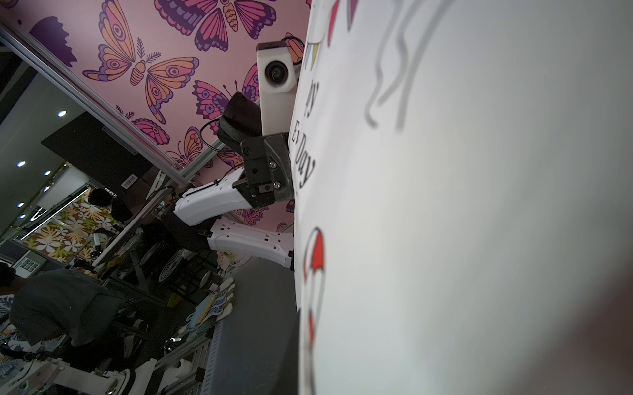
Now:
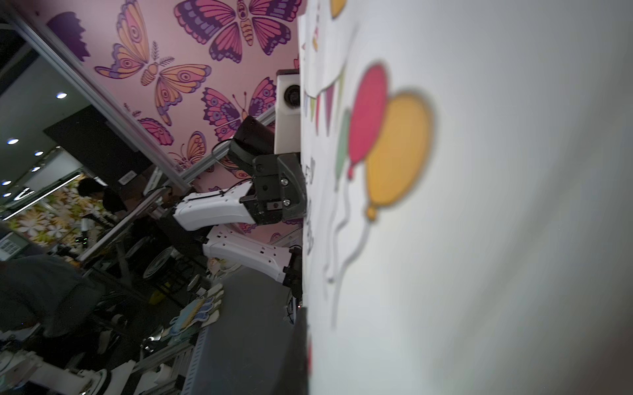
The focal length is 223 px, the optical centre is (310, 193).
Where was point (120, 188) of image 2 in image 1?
[123, 193]
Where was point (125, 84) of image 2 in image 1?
[115, 85]
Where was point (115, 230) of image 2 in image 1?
[123, 235]
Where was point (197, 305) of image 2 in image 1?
[210, 300]
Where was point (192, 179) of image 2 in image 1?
[192, 176]
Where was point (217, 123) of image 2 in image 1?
[211, 116]
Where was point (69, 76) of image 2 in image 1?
[58, 83]
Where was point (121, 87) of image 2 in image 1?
[112, 89]
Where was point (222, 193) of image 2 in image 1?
[216, 182]
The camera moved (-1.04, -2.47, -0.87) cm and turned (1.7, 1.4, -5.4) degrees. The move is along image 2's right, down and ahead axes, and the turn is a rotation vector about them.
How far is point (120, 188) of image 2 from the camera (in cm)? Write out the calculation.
Same point in image 1: (123, 193)
Lens distortion: small
With the camera's turn undone = (123, 193) rotated by (-1.7, -1.4, 5.4) degrees = (114, 181)
Disparity in y = 181 - 188 = -7 px, too small to triangulate
Depth ≈ 74.1 cm
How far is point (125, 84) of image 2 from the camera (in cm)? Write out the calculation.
Same point in image 1: (115, 85)
Lens distortion: small, but non-square pixels can throw off triangulation
Depth ≈ 59.4 cm
